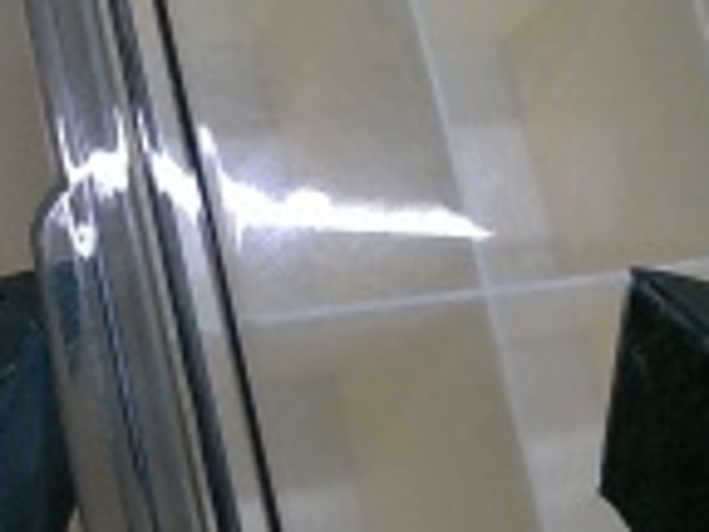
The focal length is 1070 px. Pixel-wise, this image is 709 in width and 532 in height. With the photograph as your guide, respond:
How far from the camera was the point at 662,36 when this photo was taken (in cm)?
19.6

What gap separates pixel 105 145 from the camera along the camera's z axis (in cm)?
8.3

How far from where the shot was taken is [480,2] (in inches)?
8.16

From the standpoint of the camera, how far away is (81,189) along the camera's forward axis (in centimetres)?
8.2

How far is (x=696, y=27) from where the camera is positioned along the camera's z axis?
0.623 ft

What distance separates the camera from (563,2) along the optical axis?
0.211 metres

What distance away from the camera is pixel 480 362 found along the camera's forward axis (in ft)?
0.503

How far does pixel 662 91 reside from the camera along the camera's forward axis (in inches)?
7.75
